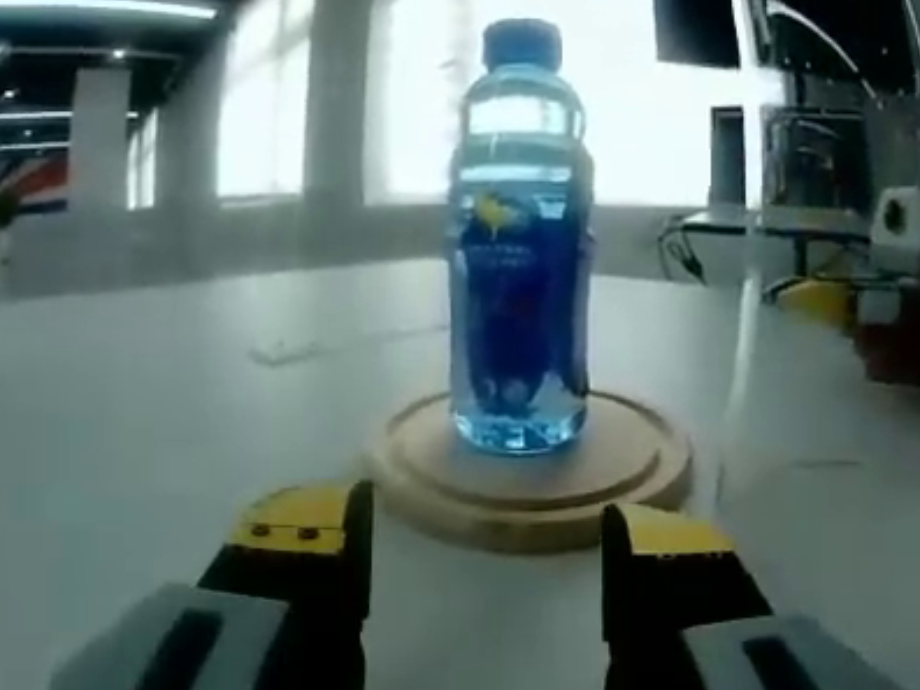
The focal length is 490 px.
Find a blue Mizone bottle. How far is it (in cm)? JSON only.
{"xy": [521, 163], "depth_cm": 20.6}
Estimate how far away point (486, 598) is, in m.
0.150
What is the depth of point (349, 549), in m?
0.081
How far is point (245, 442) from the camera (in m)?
0.259
